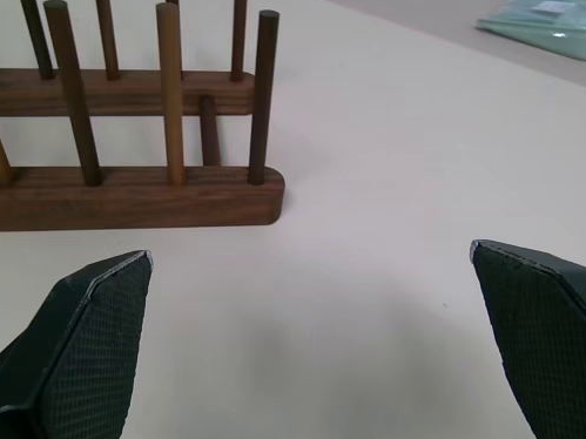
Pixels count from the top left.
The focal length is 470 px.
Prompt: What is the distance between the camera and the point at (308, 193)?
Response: Approx. 9.3in.

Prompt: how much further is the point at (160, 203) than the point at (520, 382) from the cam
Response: Approx. 4.6in.

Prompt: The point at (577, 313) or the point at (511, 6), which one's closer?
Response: The point at (577, 313).

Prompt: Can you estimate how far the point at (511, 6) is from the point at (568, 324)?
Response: Approx. 19.7in.

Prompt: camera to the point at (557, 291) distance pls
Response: Approx. 2.9in.

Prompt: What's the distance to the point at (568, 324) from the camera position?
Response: Approx. 2.8in.

